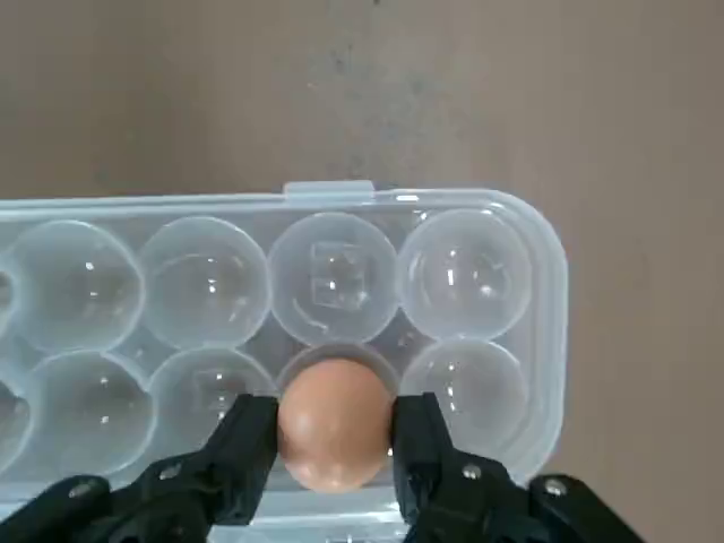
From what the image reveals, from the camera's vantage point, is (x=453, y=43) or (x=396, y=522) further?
(x=453, y=43)

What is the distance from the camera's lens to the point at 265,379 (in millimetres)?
167

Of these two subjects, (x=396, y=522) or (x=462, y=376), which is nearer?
(x=396, y=522)

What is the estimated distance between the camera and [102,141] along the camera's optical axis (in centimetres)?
17.9

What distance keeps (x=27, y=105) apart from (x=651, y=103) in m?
0.258

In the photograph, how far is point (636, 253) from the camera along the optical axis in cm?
18.8

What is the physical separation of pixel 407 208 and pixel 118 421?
0.463 ft

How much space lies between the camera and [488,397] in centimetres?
17.4

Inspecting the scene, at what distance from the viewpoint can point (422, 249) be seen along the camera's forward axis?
16.7 centimetres

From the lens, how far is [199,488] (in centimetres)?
9.2

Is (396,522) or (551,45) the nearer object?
(396,522)

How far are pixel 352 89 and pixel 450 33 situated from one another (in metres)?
0.046

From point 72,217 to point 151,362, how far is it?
5.9cm

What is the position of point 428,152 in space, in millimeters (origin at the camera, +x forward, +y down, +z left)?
(182, -52, -26)

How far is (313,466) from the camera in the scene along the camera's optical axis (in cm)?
12.1

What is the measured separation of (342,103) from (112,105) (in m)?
0.094

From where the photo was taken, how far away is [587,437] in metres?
0.195

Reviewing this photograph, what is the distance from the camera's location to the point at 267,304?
163 mm

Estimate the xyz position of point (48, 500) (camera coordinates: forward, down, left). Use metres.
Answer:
(0.083, 0.043, 0.061)

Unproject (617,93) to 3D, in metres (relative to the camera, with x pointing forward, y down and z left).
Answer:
(0.181, -0.077, -0.105)
